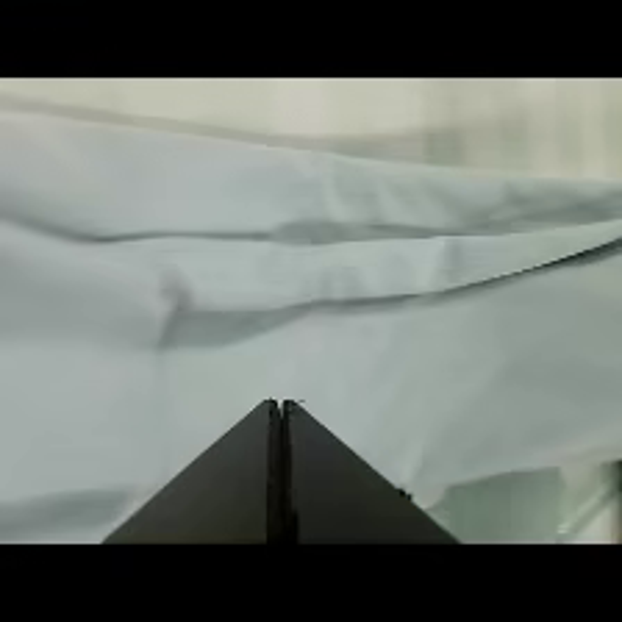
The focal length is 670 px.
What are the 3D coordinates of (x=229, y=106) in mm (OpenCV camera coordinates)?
(-28, -100, 309)

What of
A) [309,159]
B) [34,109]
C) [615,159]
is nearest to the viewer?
[34,109]

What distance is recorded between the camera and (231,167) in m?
0.311

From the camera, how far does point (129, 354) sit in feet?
0.916

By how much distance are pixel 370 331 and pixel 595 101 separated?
1.031 ft

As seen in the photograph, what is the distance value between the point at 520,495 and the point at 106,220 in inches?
14.17

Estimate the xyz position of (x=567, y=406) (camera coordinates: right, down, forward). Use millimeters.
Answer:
(203, 62, 488)

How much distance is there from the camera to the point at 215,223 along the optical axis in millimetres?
306

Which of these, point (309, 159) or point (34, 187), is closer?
point (34, 187)

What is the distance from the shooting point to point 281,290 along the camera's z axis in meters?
0.331

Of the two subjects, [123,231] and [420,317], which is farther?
[420,317]

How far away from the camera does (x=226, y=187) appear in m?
0.310

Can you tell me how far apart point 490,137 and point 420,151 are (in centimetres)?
7.5

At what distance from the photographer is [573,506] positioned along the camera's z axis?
53.3 cm

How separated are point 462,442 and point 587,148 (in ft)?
0.882

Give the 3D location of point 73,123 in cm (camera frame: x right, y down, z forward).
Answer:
(-8.5, -7.8, 26.2)

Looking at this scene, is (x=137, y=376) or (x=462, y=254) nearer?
(x=137, y=376)

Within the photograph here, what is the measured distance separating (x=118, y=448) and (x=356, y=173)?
0.192 m

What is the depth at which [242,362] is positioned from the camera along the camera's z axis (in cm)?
31.9

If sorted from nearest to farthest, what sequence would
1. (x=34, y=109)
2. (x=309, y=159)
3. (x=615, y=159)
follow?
(x=34, y=109) < (x=309, y=159) < (x=615, y=159)

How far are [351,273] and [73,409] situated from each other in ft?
0.542

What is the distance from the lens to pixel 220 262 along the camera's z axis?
307mm

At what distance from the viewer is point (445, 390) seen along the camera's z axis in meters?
0.419
